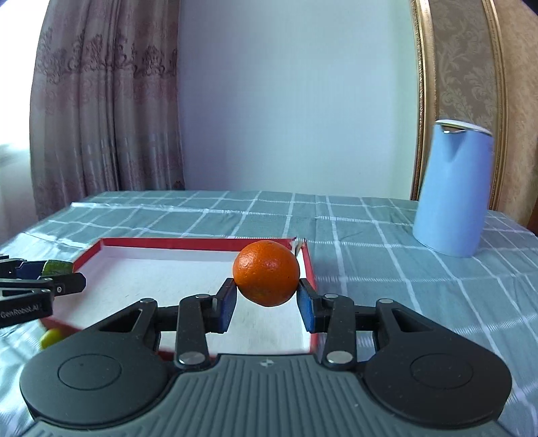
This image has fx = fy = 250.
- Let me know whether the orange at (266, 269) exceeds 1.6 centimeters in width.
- yes
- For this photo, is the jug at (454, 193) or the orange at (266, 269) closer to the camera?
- the orange
